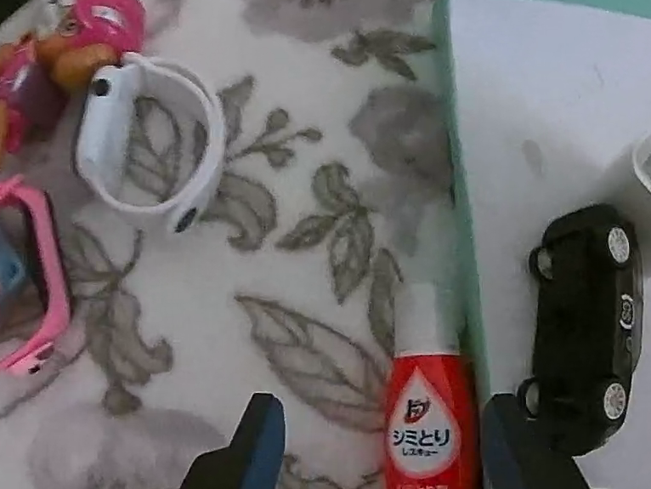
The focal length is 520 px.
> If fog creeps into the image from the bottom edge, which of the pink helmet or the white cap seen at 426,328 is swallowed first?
The white cap.
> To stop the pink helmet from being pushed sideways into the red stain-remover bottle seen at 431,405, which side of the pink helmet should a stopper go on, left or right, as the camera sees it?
Right.
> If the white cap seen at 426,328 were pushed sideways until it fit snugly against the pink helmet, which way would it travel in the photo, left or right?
Left.
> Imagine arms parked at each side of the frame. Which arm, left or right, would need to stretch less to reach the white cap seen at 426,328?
Right.
